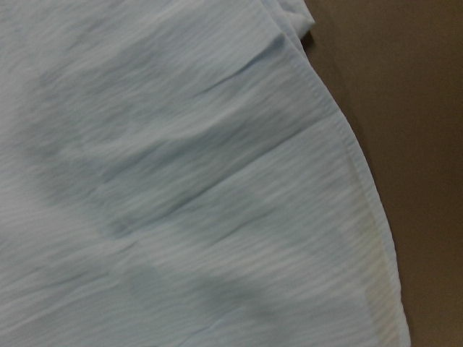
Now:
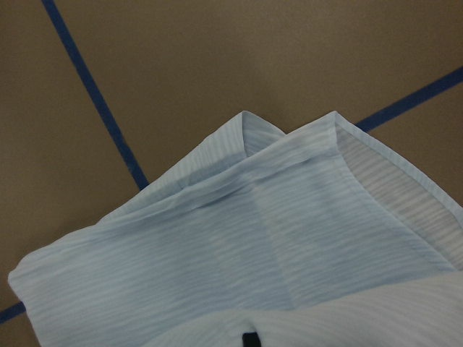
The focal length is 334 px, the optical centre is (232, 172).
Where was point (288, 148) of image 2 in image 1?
out of view
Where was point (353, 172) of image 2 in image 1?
out of view
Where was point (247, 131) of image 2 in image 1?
out of view
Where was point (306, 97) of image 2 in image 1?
out of view
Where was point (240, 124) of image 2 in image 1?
out of view
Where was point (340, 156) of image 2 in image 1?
out of view
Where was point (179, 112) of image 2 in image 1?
out of view
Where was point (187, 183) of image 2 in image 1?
out of view
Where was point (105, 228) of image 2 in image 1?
out of view
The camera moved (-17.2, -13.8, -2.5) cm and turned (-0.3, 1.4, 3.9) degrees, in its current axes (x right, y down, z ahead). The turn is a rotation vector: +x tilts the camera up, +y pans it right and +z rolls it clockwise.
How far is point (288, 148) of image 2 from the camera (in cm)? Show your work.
Same point in image 1: out of view, so can't triangulate
Estimated depth ≈ 25.5 cm
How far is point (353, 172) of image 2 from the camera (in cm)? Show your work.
Same point in image 1: out of view, so can't triangulate
Estimated depth ≈ 25.1 cm
